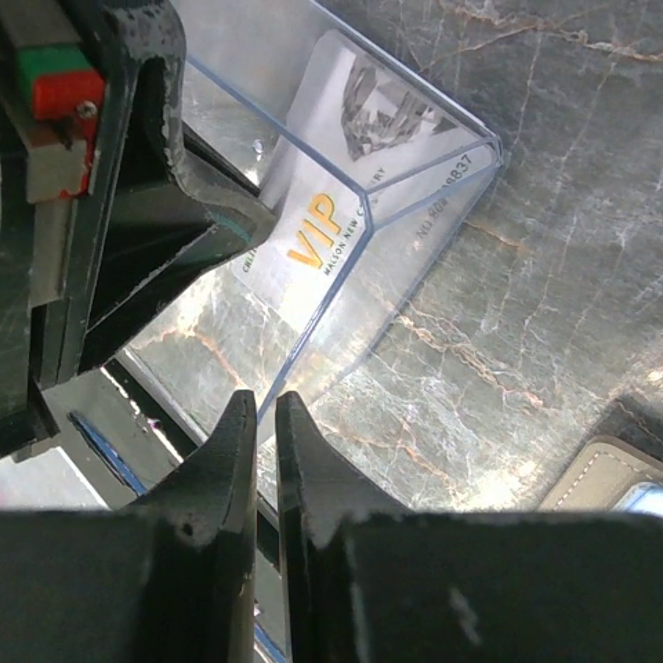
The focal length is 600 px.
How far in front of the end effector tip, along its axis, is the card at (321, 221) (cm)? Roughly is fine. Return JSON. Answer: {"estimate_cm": 6}
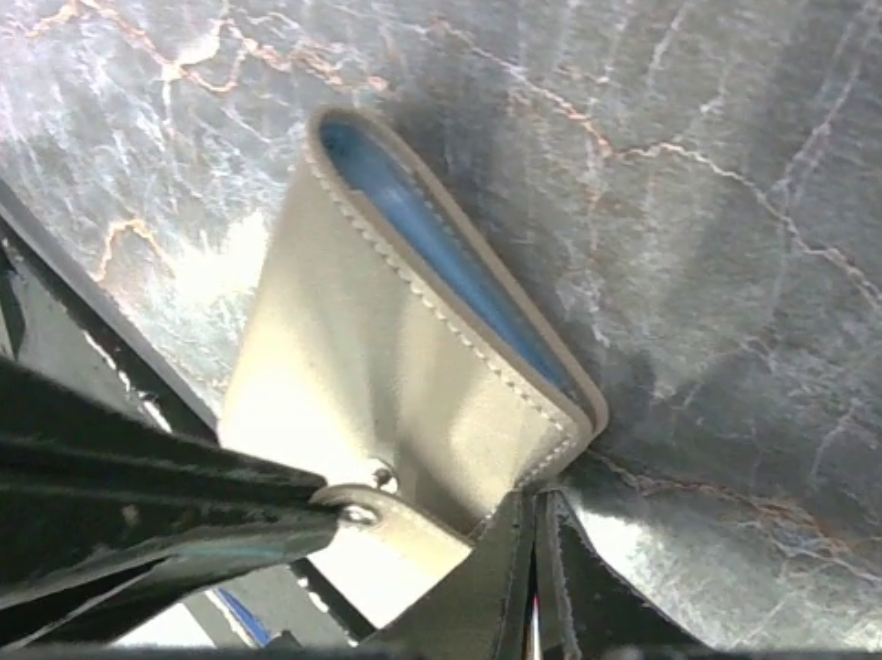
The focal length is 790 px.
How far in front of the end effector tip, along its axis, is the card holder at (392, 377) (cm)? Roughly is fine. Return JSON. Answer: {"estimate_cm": 2}
